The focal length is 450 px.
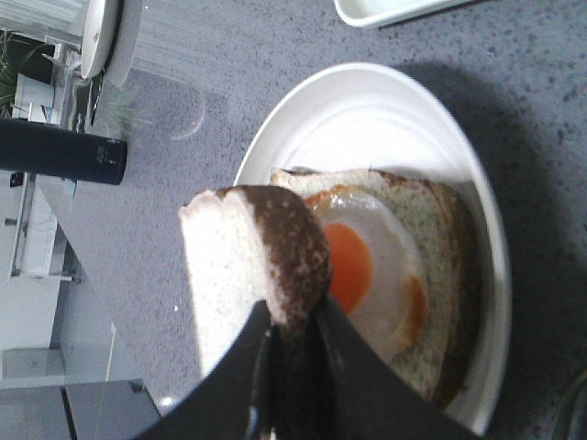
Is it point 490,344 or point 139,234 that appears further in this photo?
point 139,234

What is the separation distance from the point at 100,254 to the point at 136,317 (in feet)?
0.845

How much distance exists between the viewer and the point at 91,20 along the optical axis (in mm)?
1018

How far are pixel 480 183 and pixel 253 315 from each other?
0.084m

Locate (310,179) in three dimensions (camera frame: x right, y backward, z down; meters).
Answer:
(0.010, -0.230, -0.015)

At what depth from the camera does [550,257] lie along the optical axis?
0.149m

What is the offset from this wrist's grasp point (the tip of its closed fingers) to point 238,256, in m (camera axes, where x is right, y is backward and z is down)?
(-0.018, -0.009, -0.019)

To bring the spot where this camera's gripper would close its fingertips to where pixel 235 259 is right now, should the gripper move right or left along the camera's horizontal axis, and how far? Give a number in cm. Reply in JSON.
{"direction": "left", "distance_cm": 1.9}

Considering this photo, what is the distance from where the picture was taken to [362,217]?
19.0 centimetres

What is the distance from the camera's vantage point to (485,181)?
140mm

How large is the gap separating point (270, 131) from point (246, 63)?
0.408 ft

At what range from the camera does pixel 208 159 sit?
40.7 cm

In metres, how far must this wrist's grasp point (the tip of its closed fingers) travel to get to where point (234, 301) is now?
0.026

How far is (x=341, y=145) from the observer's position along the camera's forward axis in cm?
23.7

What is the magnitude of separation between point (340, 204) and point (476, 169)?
7.2cm

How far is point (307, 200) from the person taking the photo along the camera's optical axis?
0.224 meters

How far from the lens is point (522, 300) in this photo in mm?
155

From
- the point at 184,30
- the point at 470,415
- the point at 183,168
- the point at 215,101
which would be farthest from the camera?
the point at 184,30

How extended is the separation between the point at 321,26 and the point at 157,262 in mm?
313

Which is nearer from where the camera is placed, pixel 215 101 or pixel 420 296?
pixel 420 296

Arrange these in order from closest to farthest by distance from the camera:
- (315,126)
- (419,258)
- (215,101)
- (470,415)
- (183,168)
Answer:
(470,415) < (419,258) < (315,126) < (215,101) < (183,168)

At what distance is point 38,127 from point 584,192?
659mm

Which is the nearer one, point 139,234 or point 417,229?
point 417,229

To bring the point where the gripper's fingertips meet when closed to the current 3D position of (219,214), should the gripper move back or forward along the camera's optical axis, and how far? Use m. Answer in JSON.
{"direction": "forward", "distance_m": 0.018}

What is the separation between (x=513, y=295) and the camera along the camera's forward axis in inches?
6.26

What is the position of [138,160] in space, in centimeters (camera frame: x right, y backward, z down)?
(-20.4, -61.1, -6.5)

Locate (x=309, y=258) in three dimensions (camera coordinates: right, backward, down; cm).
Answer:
(0.4, -10.5, 1.1)
